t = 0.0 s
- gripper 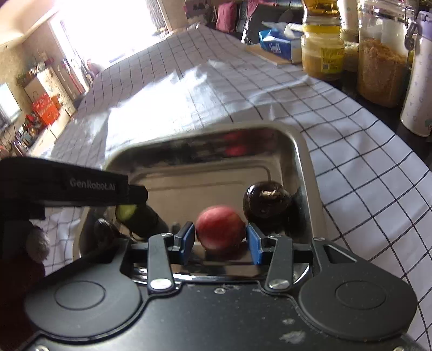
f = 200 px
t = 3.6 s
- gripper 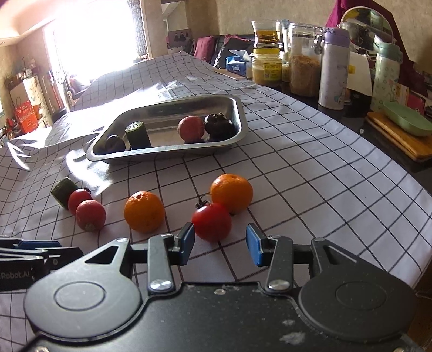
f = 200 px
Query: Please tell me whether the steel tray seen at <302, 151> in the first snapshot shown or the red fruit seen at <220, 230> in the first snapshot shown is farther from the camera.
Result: the steel tray
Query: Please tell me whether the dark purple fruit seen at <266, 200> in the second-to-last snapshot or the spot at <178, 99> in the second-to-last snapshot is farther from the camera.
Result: the spot at <178, 99> in the second-to-last snapshot
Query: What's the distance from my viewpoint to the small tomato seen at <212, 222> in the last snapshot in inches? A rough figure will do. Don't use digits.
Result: six inches
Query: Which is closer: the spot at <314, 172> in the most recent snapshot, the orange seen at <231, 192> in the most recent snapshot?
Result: the orange seen at <231, 192> in the most recent snapshot
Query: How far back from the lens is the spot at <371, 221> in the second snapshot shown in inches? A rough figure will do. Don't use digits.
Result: seven inches
